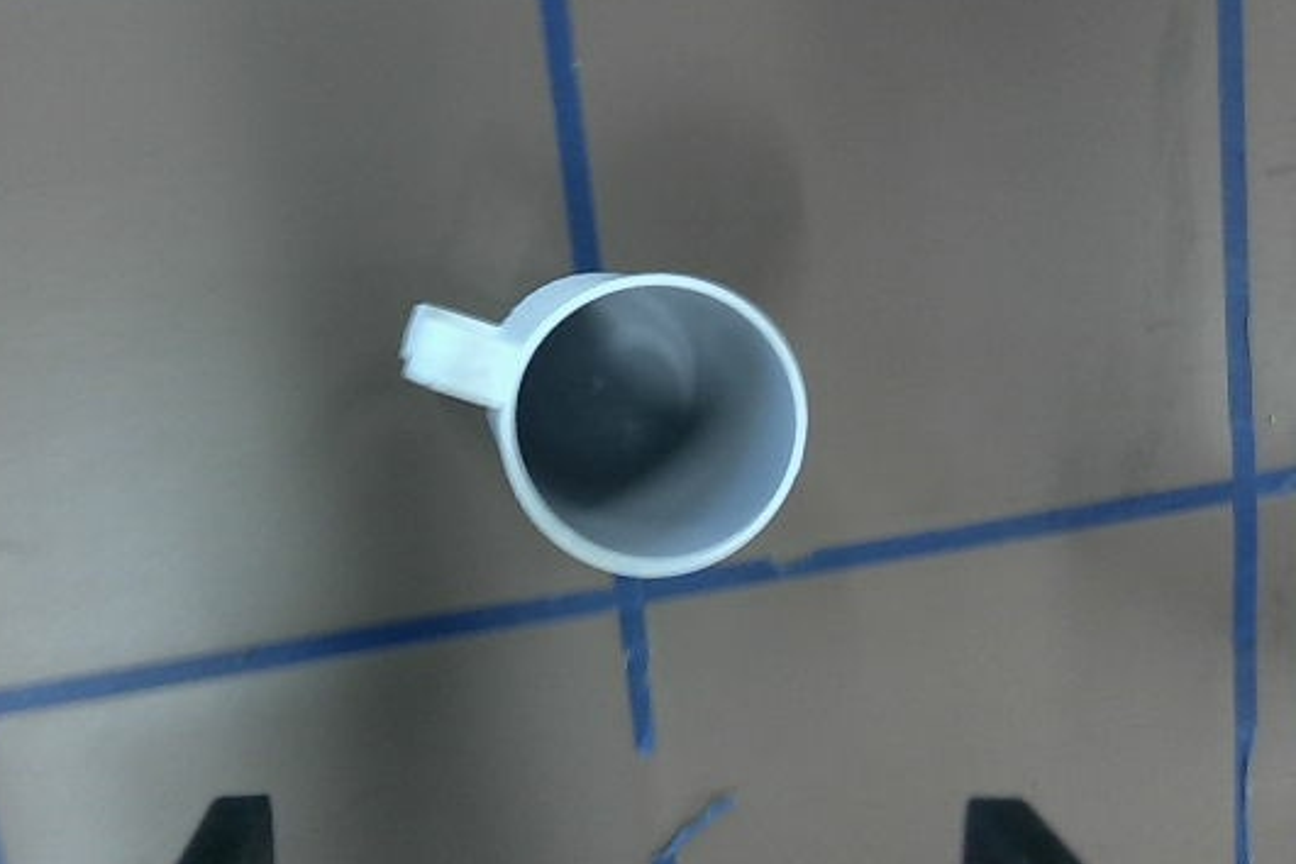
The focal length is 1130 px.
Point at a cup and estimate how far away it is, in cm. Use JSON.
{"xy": [643, 396], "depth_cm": 39.8}
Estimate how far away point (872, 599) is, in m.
0.422
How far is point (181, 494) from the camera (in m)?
0.385
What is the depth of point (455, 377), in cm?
30.4
